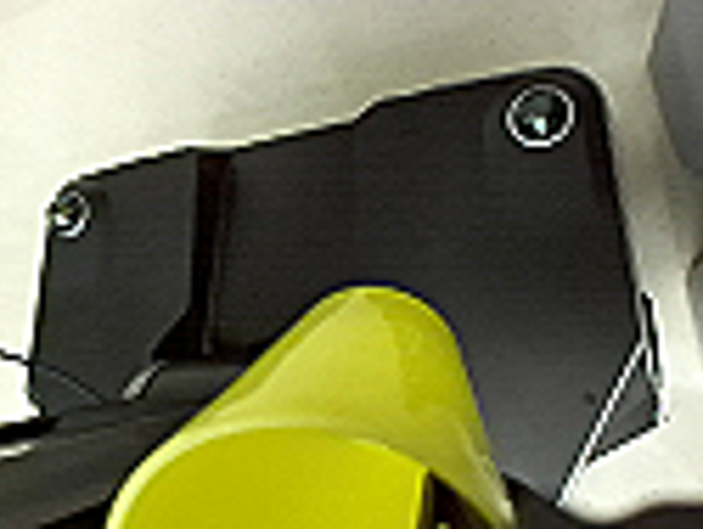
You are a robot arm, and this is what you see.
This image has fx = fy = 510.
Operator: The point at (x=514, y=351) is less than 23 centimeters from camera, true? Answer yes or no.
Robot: no
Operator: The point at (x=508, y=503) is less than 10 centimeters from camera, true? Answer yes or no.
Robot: yes
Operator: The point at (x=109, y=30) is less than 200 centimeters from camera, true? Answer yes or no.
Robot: yes
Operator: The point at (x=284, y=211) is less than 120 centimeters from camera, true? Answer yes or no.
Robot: yes
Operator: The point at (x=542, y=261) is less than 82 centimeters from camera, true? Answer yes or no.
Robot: yes
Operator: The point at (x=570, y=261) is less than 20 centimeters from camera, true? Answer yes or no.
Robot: no
